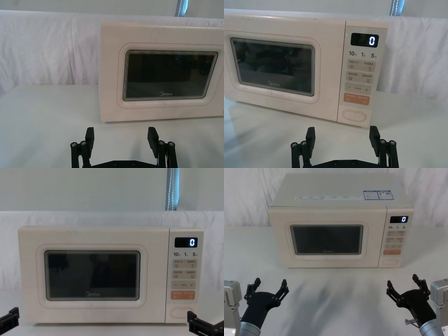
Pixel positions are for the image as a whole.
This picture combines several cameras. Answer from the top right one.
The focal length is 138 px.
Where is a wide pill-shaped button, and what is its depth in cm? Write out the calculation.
Position in the image: (354, 115)
Edges: (342, 113), (365, 117)
Span in the image = √((365 − 342)² + (117 − 113)²) = 23 px
True span ≈ 5.8 cm
Depth = focal length × true span / span in the image = 138 × 5.8 / 23 = 34.8 cm
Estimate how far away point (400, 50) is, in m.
0.591
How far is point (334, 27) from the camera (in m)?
0.275
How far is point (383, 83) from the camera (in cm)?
65.6
